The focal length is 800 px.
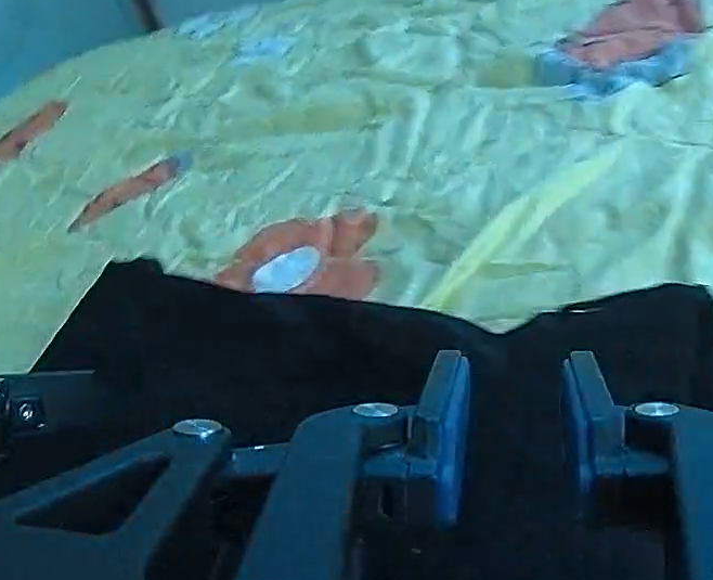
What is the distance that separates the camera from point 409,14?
66.7cm

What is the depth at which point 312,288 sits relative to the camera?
0.365 m

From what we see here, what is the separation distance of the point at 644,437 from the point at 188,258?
0.361 meters

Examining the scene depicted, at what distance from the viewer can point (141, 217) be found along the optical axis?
50.3 cm

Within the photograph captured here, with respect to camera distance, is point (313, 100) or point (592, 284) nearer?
point (592, 284)

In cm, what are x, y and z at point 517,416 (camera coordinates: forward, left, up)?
(21.5, -4.2, -3.5)

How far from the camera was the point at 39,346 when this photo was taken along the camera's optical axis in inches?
16.16

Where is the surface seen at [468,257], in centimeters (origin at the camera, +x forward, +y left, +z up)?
(33.0, -4.6, 1.3)

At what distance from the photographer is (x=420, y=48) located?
57.6 cm

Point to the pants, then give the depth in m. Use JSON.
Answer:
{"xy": [309, 357], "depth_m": 0.278}

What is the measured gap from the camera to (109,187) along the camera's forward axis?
562 millimetres

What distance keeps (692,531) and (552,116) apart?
378 millimetres

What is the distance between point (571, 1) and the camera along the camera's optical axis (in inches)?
22.48

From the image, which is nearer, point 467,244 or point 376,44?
point 467,244

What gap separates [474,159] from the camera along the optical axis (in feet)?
1.344

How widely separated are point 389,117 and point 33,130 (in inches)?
16.79

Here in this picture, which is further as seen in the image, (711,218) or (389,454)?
(711,218)

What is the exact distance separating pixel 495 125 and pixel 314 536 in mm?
388
